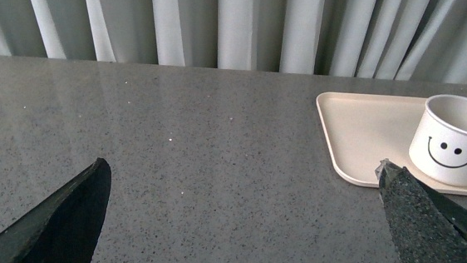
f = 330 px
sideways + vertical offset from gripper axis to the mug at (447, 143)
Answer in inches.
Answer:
right by 10.8 inches / down by 6.8 inches
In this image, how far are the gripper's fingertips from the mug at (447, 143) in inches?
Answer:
about 15.9 inches
